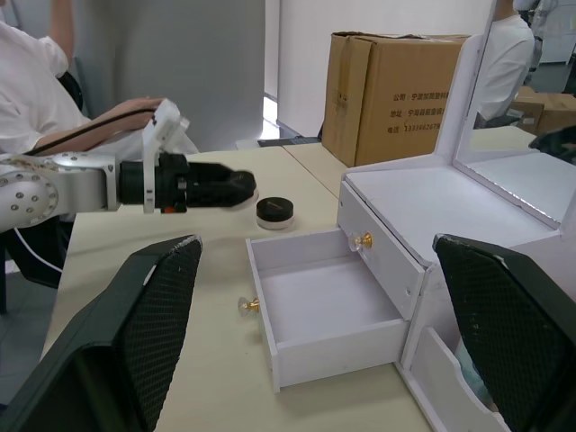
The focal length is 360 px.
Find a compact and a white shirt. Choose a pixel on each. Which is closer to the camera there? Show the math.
Compact: pixel (274, 211), depth ~ 47.5 cm
White shirt: pixel (39, 108), depth ~ 82.0 cm
Depths: 47.5 < 82.0
Closer to the camera: compact
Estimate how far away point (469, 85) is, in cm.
34.1
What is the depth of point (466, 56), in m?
0.329
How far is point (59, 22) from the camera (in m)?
0.926
